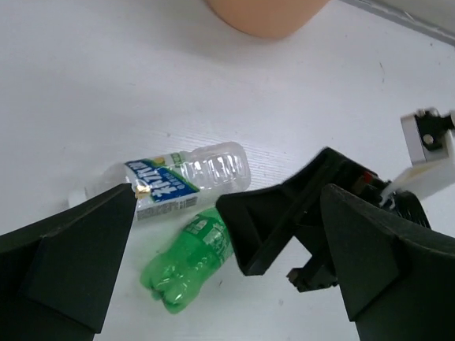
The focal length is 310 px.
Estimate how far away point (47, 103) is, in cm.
36.0
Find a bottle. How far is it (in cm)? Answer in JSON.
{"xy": [176, 276], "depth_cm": 31.9}
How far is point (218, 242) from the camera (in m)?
0.339
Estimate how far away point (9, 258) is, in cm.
7.0
